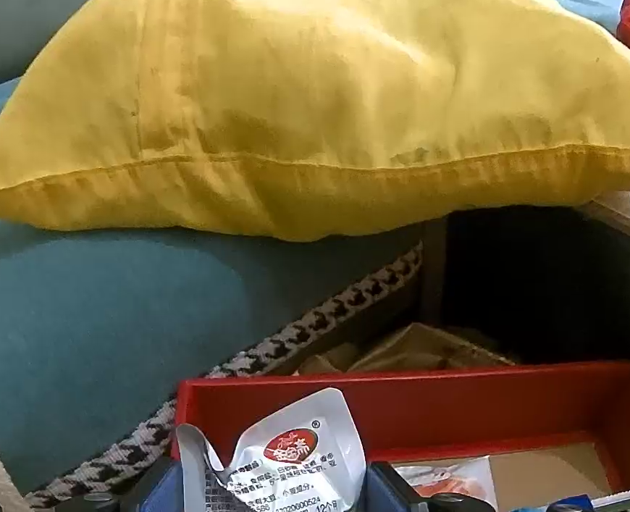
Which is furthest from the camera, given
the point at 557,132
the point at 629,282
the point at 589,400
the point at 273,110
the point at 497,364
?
the point at 497,364

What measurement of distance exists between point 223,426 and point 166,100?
17.6 cm

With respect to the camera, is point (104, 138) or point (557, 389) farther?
point (557, 389)

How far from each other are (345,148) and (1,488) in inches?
8.92

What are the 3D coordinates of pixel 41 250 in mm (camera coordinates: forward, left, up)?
(258, 141, 7)

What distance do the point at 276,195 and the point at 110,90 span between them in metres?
0.099

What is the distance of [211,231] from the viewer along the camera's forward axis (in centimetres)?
27.5

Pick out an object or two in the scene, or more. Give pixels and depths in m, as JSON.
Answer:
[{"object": "crumpled silver snack packet", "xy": [279, 510], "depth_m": 0.128}, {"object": "red box", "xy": [423, 398], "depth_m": 0.287}, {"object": "yellow pillow", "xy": [337, 98], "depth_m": 0.244}, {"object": "teal sofa", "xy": [105, 300], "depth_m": 0.250}]

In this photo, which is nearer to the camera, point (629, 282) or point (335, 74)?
point (335, 74)

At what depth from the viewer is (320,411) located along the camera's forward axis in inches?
5.77

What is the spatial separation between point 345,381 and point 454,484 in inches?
3.36

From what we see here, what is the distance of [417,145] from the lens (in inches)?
9.34

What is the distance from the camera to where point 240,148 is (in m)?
0.255

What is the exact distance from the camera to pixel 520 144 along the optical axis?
22.6 cm

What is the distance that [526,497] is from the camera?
0.288m

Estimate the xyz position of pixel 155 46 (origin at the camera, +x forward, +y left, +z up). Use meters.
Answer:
(0.251, 0.077, 0.108)

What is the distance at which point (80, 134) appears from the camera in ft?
0.814

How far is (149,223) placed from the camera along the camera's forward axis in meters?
0.267
